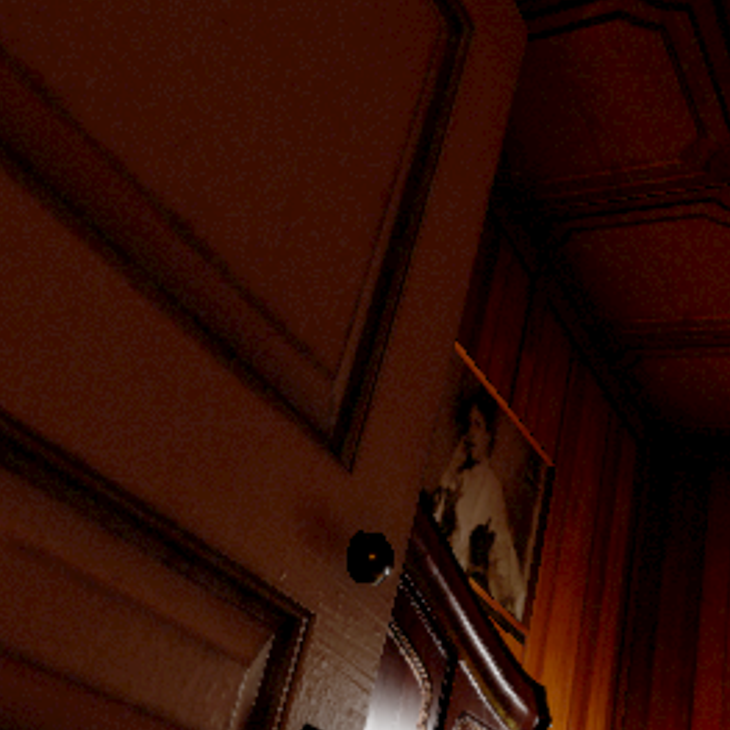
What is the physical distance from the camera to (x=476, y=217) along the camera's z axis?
125cm

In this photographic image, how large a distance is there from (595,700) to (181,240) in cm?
326

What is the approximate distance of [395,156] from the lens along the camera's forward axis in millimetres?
1074

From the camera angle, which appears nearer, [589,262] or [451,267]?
[451,267]

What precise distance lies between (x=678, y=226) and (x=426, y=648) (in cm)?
202

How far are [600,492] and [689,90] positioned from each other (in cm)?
174

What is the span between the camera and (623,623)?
12.7ft

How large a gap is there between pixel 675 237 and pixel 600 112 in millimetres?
613

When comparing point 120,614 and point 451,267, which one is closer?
point 120,614

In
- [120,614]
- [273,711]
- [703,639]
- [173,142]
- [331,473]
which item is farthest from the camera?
[703,639]

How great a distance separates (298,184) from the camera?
35.6 inches

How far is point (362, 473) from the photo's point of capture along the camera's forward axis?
0.99 m

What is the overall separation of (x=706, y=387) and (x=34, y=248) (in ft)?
11.8

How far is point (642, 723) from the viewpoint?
3.78 meters

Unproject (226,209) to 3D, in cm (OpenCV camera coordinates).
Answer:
(-13, -15, 81)

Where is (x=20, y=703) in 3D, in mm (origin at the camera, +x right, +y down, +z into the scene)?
(-248, 241, 623)

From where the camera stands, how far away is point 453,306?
3.89ft

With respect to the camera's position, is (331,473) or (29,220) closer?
(29,220)

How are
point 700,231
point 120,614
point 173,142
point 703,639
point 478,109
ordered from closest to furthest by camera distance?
point 120,614
point 173,142
point 478,109
point 700,231
point 703,639

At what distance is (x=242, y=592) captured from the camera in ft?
2.76

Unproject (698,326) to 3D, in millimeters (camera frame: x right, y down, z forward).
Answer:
(1191, -160, 3481)

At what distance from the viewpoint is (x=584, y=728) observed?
136 inches

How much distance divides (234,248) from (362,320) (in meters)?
0.25
